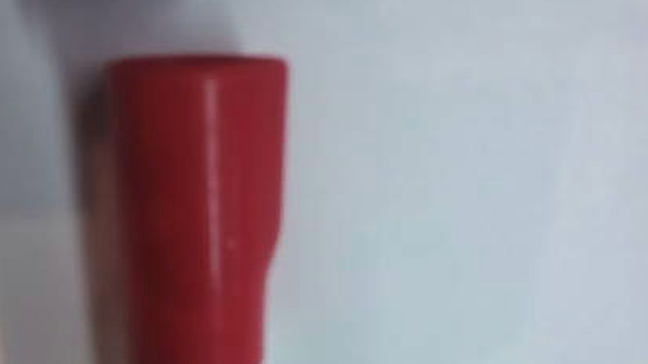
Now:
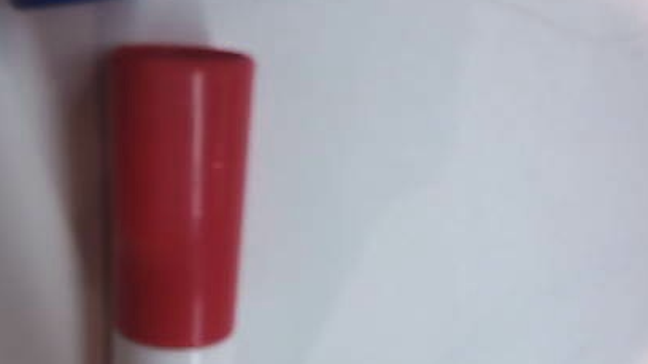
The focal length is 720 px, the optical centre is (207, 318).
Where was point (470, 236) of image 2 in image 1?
[582, 251]
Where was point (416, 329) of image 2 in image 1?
[513, 354]
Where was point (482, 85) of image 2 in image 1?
[606, 80]
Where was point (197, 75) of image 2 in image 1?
moved
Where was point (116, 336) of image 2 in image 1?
moved
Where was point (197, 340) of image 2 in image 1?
moved
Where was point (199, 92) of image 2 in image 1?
moved
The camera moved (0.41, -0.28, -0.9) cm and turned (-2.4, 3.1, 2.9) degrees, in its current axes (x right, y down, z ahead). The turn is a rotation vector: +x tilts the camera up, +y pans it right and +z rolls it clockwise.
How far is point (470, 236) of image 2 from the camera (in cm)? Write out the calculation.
Match in image 1: (582, 251)
Lens distortion: small
Without the rotation = (582, 251) rotated by (2.4, -3.1, -2.9) degrees = (531, 205)
Disparity in x = 531 − 470 = 61 px
Pixels from centre = 531 − 207 = 324 px
Depth = (focal length × move right − pixels from centre × move ahead) ÷ disparity = (720 × 0.41 − 324 × (-0.9)) ÷ 61 = (295.2 − (-291.6)) ÷ 61 = 586.8 ÷ 61 = 9.6 cm
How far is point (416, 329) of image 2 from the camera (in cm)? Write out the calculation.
Match in image 1: (513, 354)
Lens distortion: small
Without the rotation = (513, 354) rotated by (2.4, -3.1, -2.9) degrees = (468, 309)
Disparity in x = 468 − 416 = 52 px
Pixels from centre = 468 − 207 = 261 px
Depth = (focal length × move right − pixels from centre × move ahead) ÷ disparity = (720 × 0.41 − 261 × (-0.9)) ÷ 52 = (295.2 − (-234.9)) ÷ 52 = 530.1 ÷ 52 = 10.2 cm
